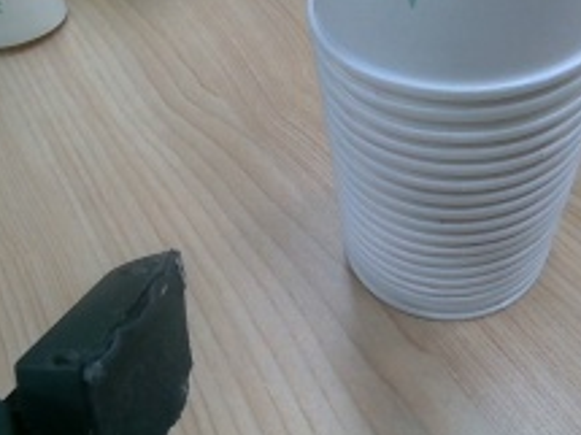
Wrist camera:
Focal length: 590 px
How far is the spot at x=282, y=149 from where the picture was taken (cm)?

Approx. 24.9 centimeters

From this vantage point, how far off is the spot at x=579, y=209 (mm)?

Approx. 206 millimeters

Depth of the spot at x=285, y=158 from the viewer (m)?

Approx. 0.246 meters

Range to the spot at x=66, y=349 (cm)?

Approx. 7.0 centimeters

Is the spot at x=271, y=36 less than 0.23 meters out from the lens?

Nope

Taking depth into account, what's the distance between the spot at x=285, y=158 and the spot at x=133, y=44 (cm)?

Approx. 12.1 centimeters

